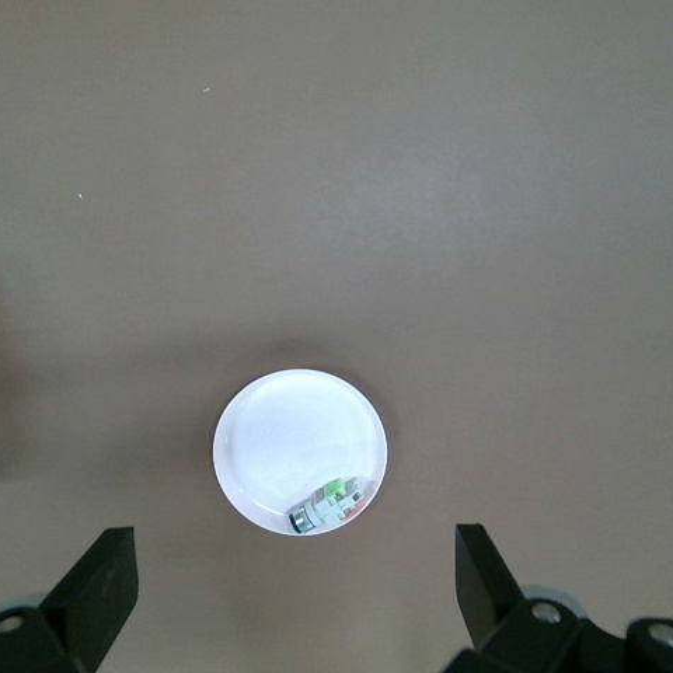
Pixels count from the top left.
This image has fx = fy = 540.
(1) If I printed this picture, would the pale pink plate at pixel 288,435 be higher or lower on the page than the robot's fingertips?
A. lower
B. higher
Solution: B
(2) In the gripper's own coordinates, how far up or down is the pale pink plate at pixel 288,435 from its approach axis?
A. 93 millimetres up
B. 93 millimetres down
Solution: B
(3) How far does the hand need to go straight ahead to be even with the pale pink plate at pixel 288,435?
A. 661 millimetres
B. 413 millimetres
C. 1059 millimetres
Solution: B
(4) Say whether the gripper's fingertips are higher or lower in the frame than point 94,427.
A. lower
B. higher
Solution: A
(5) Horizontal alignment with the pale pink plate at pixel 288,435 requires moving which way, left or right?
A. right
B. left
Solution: B
